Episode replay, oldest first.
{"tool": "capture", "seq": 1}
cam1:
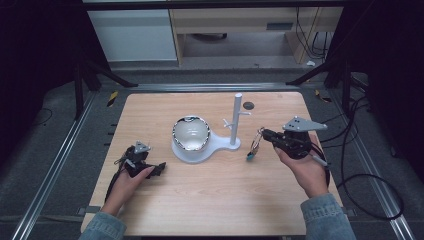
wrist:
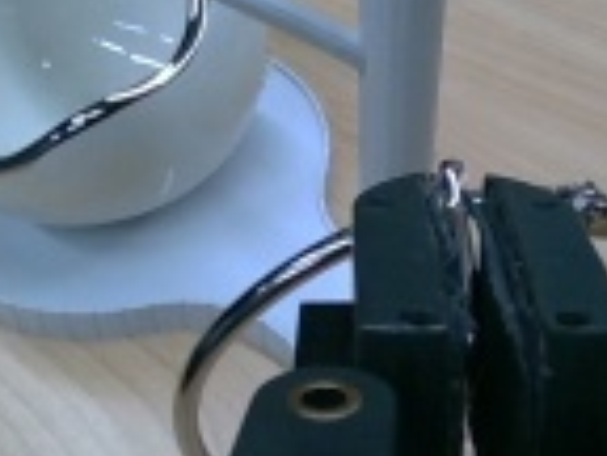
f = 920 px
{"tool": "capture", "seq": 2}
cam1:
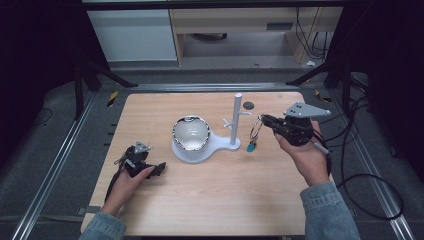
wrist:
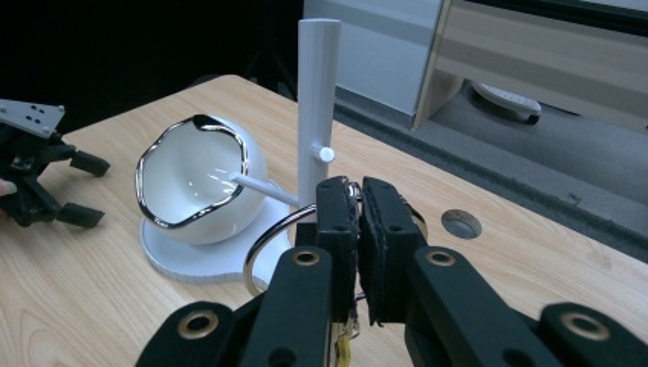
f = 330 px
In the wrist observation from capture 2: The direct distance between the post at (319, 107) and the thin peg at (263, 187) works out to 2.8 inches.
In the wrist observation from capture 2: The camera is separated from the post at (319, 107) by 6.9 inches.
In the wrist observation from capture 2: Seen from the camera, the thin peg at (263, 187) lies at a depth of 8.7 inches.
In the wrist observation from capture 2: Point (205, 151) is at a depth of 15.1 inches.
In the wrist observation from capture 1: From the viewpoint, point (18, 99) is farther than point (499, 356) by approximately 11.5 inches.
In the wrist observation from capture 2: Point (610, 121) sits 47.2 inches from the camera.
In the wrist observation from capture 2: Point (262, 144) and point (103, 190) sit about 8.8 inches from each other.
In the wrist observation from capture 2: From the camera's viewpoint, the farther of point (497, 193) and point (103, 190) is point (497, 193).
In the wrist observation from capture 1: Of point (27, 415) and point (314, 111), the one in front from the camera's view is point (27, 415).
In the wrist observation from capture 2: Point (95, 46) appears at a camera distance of 38.5 inches.
